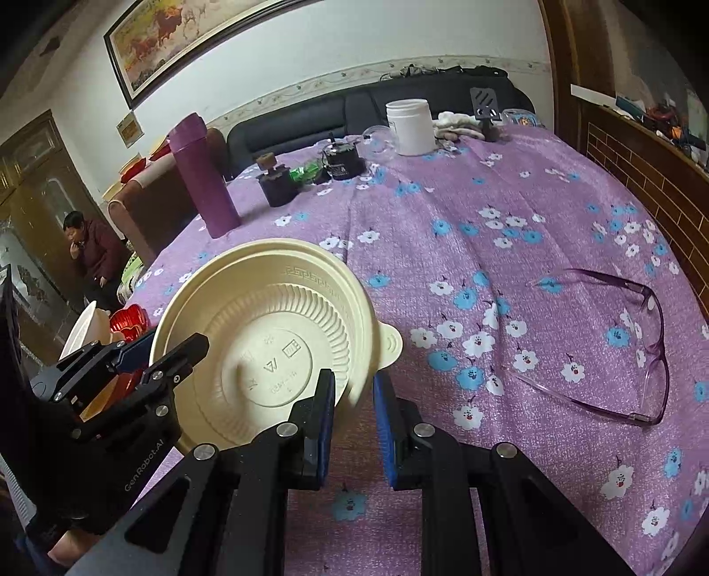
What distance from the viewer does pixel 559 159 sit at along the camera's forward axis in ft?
1.06

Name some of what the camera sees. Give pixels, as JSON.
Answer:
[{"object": "person", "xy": [93, 253]}]

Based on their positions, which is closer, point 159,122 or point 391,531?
point 391,531

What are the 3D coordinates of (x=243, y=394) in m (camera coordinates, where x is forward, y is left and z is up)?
(0.170, 0.073, -0.061)

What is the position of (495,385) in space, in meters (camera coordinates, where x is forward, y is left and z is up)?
(0.157, -0.096, -0.053)

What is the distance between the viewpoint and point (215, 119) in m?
1.48

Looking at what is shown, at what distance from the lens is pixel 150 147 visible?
1.61m

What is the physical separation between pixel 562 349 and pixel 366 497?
7.13 inches

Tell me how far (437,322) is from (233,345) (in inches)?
6.38

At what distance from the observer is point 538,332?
18.1cm

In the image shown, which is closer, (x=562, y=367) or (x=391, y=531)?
(x=391, y=531)

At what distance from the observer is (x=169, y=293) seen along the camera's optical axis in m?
0.37

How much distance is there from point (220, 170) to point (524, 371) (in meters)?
2.01

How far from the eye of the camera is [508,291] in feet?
0.71

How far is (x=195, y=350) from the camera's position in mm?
153

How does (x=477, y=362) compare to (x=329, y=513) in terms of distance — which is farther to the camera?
(x=477, y=362)

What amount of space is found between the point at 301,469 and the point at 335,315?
0.376 feet

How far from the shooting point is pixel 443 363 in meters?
0.19
